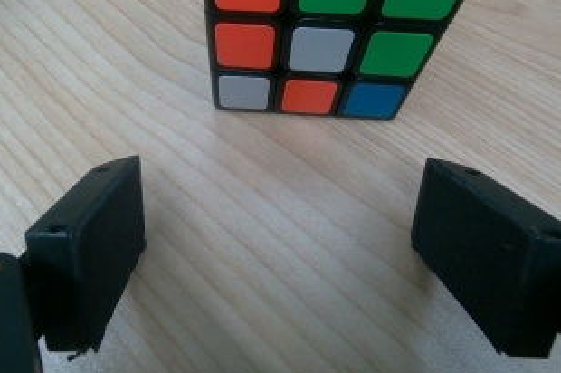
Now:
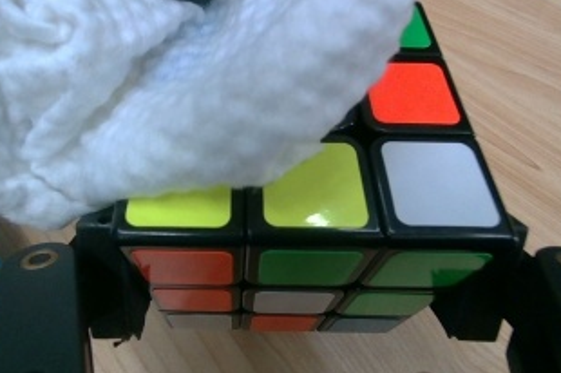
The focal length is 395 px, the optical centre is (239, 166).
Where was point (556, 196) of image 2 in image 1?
out of view
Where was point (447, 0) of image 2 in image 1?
out of view
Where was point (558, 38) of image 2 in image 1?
out of view
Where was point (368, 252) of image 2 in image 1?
on the gripper
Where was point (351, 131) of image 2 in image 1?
out of view
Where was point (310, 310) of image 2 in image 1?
on the gripper
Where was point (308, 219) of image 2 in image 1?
out of view
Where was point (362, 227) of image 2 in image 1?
out of view
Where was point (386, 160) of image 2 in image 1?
out of view
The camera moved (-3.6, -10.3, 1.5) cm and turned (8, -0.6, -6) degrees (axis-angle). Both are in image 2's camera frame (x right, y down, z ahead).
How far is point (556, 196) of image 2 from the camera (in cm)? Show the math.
In image 1: out of view, so can't triangulate
Estimated depth: about 18.1 cm
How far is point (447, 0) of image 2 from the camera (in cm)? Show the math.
In image 1: out of view, so can't triangulate
Estimated depth: about 28.0 cm
